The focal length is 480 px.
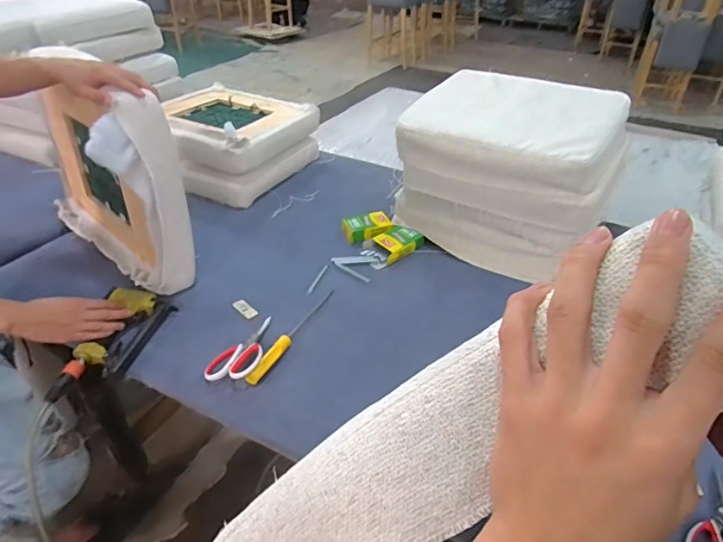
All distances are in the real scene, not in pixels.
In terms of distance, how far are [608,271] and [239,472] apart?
1519mm

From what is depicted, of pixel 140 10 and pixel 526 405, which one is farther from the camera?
pixel 140 10

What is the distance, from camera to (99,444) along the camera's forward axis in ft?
5.274

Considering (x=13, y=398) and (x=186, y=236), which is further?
(x=186, y=236)

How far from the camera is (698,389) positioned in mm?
191

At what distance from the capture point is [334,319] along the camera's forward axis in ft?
3.411

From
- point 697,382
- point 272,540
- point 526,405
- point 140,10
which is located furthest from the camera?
point 140,10

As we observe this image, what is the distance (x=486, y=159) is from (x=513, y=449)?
876 millimetres

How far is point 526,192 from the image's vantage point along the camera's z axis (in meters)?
0.984

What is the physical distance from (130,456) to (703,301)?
1.633 meters

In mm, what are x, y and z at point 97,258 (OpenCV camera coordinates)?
(-612, -29, 1180)

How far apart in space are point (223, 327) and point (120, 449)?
0.741 meters

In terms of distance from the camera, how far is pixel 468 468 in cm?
26.6

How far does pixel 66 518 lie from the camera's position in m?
1.482

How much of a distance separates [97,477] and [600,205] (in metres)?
1.643

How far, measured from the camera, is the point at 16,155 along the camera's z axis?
5.541 feet

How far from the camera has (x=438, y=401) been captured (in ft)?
0.894

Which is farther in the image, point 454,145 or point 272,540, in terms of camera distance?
point 454,145

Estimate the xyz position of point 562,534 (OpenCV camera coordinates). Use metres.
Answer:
(0.090, 0.118, 0.211)

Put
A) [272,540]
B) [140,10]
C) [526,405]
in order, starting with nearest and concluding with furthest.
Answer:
[526,405] → [272,540] → [140,10]

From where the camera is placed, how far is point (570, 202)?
991mm

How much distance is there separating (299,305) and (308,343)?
12.4 centimetres

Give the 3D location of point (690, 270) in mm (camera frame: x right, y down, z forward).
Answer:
(150, 0, 210)
